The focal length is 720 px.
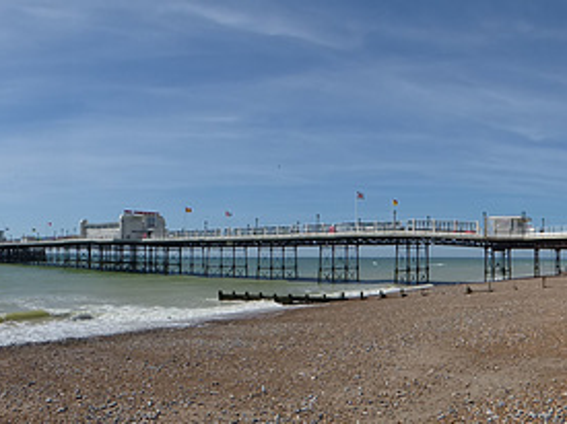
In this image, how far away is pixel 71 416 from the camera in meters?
11.5

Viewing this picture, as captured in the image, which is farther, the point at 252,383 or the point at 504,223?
the point at 504,223

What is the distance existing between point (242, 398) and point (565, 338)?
283 inches

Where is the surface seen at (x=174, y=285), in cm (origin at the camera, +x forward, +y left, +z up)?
(5510, 795, -545)

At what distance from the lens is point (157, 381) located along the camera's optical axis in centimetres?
1387

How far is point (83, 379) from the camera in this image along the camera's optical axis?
14.5 meters

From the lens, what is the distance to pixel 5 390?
13991mm

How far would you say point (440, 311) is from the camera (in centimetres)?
2225

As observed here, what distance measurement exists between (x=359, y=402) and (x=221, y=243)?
61265 mm

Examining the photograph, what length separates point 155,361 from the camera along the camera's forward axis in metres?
16.3

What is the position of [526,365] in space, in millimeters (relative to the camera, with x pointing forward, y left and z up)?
(12592, -4419, -2804)

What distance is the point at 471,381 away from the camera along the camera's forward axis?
38.4 feet

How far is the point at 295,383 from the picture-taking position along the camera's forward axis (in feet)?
41.6

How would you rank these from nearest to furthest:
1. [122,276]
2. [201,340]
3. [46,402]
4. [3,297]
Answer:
[46,402] → [201,340] → [3,297] → [122,276]

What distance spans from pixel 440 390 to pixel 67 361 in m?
9.30

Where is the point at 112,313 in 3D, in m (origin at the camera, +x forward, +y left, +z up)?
(30.33, 6.80, -4.13)

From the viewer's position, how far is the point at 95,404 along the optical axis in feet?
40.0

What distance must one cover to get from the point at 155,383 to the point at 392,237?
38784 millimetres

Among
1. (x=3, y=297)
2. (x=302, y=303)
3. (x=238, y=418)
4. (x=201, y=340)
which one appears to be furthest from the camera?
(x=3, y=297)

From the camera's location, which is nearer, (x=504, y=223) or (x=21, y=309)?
(x=21, y=309)

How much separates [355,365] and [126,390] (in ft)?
13.8

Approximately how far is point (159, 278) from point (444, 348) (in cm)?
5495

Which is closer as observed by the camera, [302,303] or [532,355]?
[532,355]
